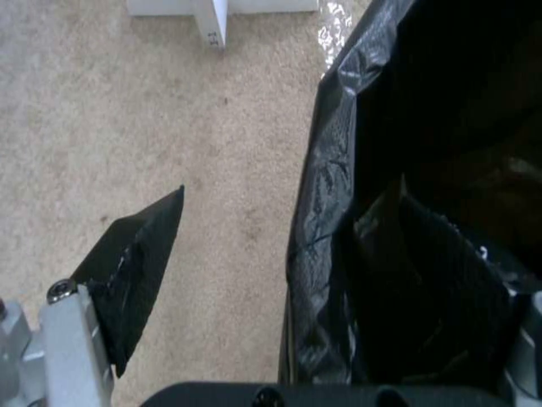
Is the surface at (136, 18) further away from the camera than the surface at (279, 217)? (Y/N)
Y
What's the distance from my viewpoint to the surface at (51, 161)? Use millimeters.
393mm
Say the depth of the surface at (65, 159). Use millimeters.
391mm
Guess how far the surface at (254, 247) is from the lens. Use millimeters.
352mm
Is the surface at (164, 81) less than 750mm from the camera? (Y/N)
Y
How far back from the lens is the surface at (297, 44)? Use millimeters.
400mm
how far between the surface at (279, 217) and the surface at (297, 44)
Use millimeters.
195mm
